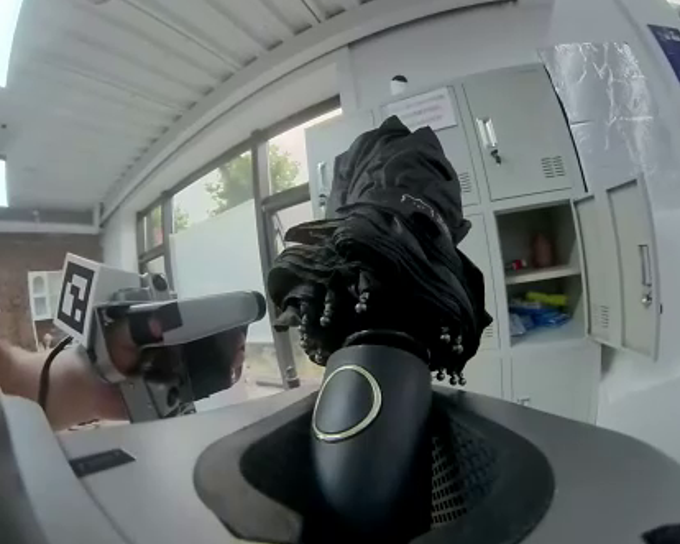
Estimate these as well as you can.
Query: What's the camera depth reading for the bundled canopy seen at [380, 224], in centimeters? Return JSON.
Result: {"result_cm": 10.0}
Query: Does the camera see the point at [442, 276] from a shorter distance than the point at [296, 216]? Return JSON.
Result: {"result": true}
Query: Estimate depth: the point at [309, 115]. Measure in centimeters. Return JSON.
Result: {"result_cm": 176.6}
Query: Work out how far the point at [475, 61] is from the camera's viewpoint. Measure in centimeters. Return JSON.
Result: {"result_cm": 95.1}
